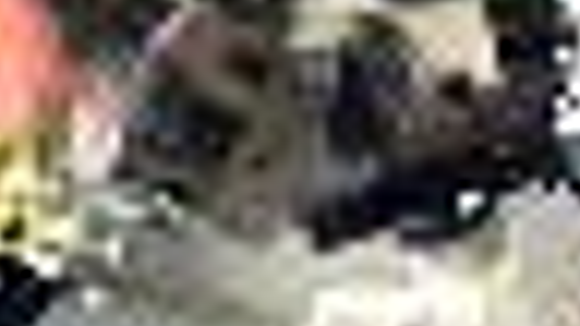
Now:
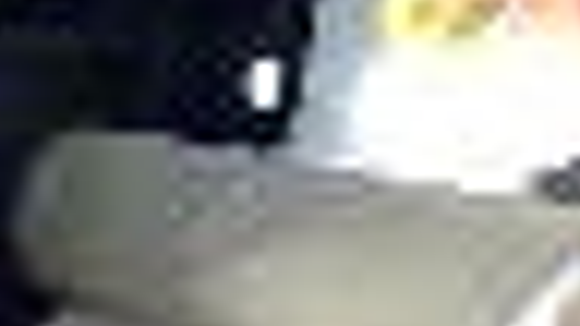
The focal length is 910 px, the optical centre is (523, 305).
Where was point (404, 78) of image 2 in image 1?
hidden
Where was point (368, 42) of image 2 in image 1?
hidden
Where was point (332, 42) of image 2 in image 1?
hidden
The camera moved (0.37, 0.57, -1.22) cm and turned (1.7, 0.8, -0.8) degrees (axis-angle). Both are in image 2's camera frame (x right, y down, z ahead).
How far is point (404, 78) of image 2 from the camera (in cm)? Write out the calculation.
In image 1: hidden, so can't triangulate
Depth by eye ≈ 433.6 cm
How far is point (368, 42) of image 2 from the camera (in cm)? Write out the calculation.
In image 1: hidden, so can't triangulate
Depth by eye ≈ 439.5 cm
